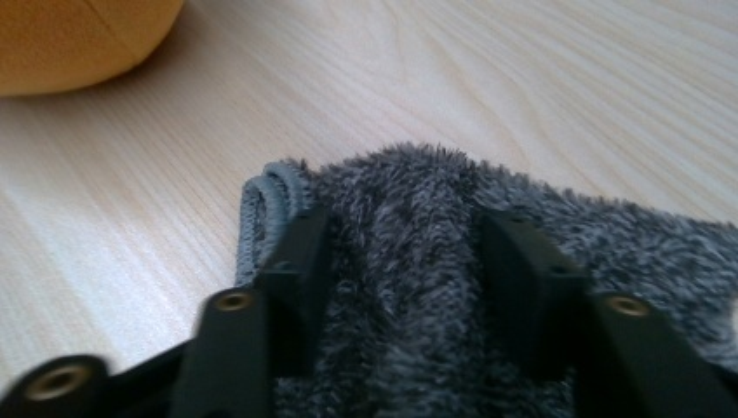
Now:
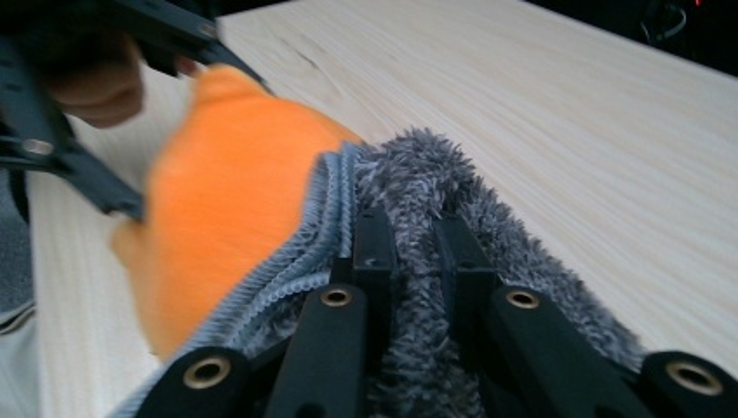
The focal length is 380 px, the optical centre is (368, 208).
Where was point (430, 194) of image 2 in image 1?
moved
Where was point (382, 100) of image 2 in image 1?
out of view
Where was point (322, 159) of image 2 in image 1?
moved
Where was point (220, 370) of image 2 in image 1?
on the gripper
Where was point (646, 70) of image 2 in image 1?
out of view
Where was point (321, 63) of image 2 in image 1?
out of view
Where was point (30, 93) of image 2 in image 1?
out of view
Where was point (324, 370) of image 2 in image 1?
on the gripper
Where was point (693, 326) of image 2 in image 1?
[572, 64]
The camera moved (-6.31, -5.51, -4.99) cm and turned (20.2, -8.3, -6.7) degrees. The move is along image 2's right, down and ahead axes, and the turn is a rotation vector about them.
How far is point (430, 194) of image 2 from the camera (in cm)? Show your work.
Match in image 1: it moved, so can't triangulate
Estimated depth: about 9.3 cm
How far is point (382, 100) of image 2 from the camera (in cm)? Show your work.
Match in image 1: out of view, so can't triangulate
Estimated depth: about 35.3 cm
